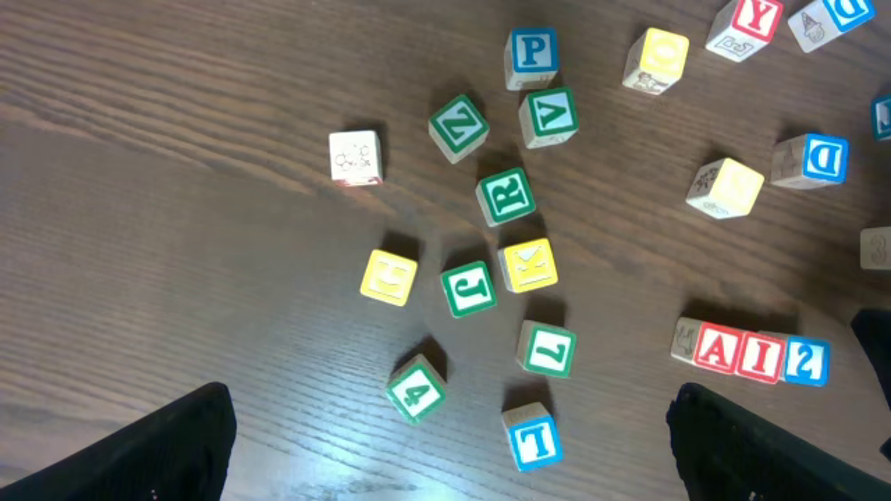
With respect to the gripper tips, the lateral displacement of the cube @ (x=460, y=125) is 0.3 inches right.
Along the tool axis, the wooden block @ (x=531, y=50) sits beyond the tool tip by 10.0 inches.
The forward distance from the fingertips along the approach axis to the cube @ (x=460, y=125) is 9.0 inches.
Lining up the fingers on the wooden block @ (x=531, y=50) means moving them 2.1 inches right and 2.4 inches up.
